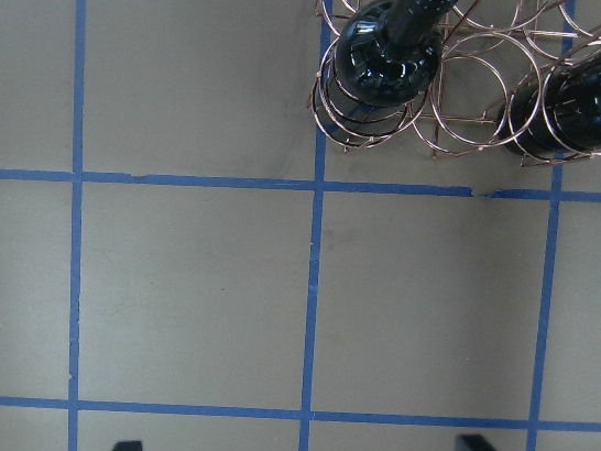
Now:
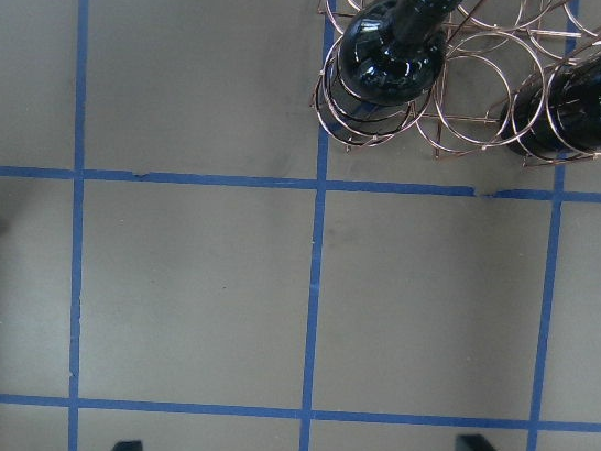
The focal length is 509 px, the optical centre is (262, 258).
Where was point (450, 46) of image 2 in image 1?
[446, 47]
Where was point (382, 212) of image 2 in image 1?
[380, 213]
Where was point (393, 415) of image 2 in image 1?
[392, 415]
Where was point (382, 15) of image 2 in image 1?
[377, 17]
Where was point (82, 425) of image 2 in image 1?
[81, 426]
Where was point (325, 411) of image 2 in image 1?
[324, 412]
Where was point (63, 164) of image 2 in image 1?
[61, 166]
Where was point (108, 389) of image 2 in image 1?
[107, 391]
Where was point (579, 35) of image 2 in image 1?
[575, 35]
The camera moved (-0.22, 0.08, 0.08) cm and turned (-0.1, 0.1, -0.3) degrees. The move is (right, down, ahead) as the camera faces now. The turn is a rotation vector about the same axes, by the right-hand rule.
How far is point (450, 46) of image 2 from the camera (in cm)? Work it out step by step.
Match in image 1: (446, 47)
Lens distortion: small
With the camera's turn undone = (446, 47) rotated by (0.1, -0.1, 0.3) degrees = (446, 47)
Shift in x = 446 - 450 = -4 px, too small to triangulate
Depth ≈ 48.5 cm
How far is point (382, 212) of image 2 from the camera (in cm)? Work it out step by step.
Match in image 1: (380, 213)
Lens distortion: small
With the camera's turn undone = (380, 213) rotated by (0.1, -0.1, 0.3) degrees = (379, 213)
Shift in x = 379 - 382 = -3 px, too small to triangulate
Depth ≈ 51.4 cm
